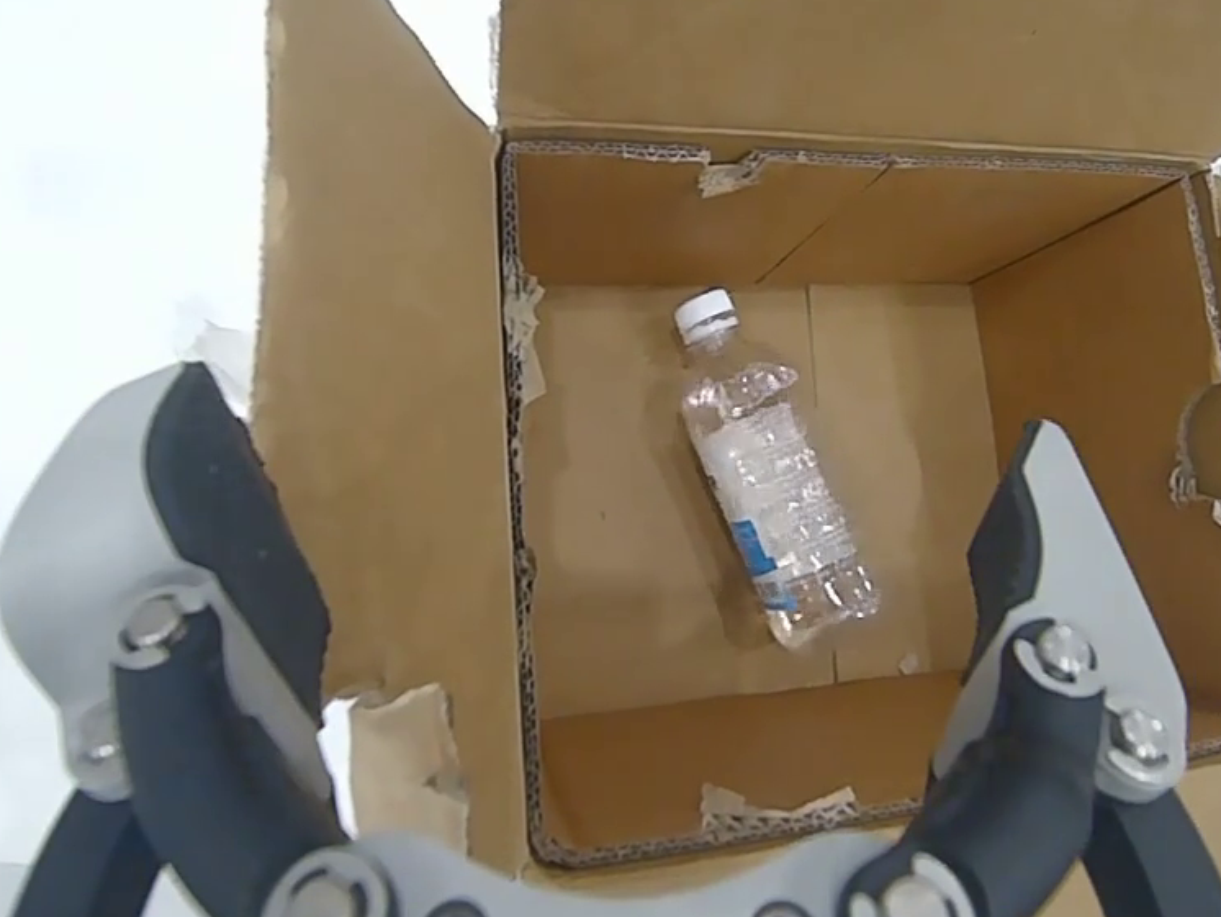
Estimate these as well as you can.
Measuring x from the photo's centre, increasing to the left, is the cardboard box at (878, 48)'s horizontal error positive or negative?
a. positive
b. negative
b. negative
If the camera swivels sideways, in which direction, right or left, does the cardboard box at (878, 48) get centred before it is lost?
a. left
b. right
b. right
